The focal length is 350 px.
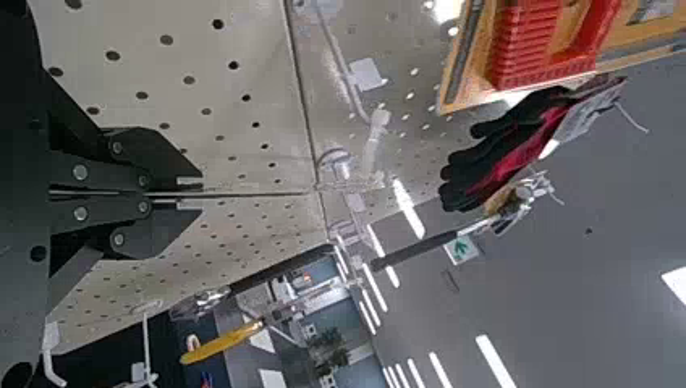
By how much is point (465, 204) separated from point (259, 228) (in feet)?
0.77

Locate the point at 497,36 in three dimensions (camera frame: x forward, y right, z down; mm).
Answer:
(174, 76, -81)

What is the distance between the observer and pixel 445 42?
282 mm

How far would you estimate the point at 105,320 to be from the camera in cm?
44.9

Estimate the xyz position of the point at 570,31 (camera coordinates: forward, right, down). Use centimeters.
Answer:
(19.4, 12.5, -9.3)

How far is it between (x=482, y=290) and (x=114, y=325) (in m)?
2.83

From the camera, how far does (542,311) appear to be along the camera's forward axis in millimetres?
2238

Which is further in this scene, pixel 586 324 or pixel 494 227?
pixel 586 324

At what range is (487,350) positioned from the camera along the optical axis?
301.5cm

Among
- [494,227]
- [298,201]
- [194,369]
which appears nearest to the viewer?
[298,201]

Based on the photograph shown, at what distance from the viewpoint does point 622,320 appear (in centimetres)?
169.6

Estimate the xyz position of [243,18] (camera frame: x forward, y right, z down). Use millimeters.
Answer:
(198, -58, -102)

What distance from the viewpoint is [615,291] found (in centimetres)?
168.6

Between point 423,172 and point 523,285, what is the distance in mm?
2256

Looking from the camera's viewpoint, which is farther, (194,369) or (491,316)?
(491,316)

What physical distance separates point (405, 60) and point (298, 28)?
10.0 cm

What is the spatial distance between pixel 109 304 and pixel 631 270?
1.97 metres

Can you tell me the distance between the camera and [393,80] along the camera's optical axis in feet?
0.97

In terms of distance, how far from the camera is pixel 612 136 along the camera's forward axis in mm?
1515

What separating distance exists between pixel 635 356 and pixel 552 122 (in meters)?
1.98

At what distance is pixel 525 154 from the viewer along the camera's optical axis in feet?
1.23

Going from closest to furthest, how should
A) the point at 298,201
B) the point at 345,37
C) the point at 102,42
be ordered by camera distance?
the point at 102,42
the point at 345,37
the point at 298,201

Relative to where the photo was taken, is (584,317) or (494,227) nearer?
(494,227)
